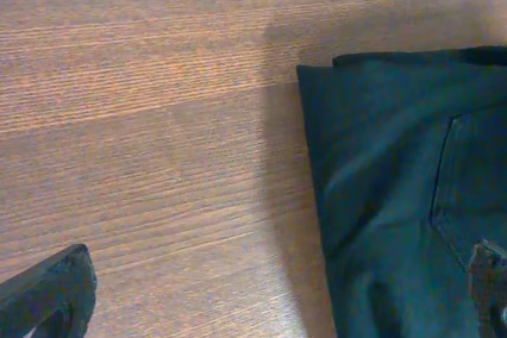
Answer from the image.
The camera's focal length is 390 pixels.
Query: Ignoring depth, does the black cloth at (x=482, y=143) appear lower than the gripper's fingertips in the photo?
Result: no
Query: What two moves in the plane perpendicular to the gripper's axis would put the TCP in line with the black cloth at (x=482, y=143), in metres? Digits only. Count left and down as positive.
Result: [-0.140, 0.057]
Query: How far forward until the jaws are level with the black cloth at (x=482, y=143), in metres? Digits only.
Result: 0.167
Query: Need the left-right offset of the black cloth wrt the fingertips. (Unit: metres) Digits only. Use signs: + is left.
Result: -0.140
